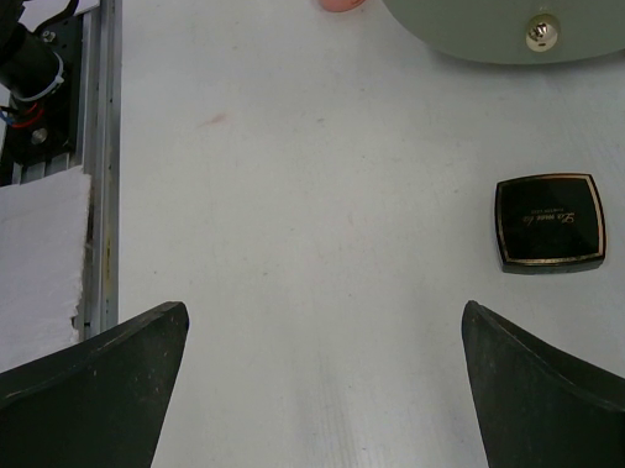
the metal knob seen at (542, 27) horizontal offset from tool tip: Right by 0.138 m
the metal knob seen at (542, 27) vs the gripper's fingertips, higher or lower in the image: Higher
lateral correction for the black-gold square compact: Right
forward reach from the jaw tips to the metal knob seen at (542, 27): 0.243 m
